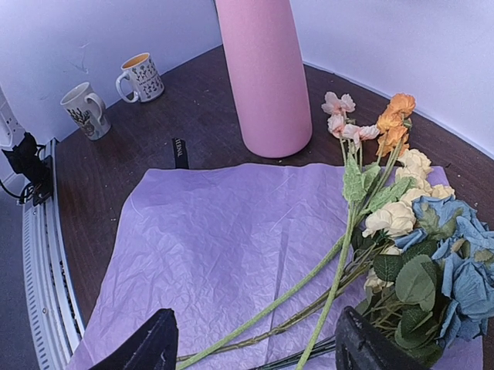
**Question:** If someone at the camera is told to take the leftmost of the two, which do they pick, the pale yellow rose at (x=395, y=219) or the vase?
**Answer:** the vase

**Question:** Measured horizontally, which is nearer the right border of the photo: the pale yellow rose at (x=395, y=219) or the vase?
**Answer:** the pale yellow rose

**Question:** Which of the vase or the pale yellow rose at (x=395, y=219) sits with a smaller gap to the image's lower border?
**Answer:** the pale yellow rose

